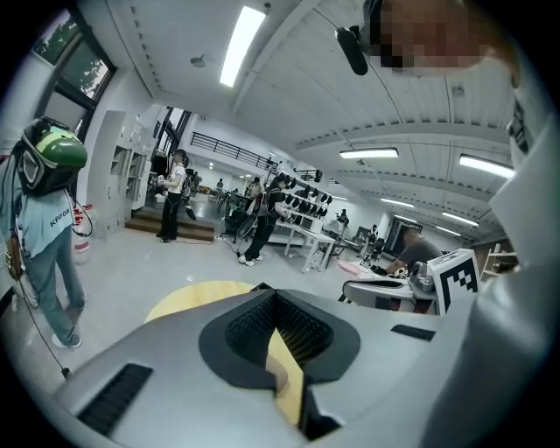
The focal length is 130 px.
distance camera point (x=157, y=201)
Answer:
9.1ft
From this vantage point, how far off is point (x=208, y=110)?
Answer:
7.3ft
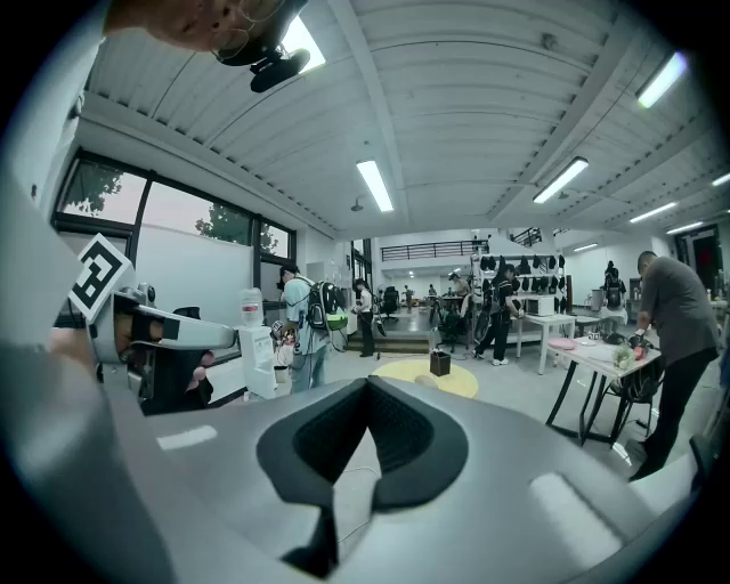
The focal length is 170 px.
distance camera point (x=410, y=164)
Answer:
6.4ft
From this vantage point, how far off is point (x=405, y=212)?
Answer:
10.0ft
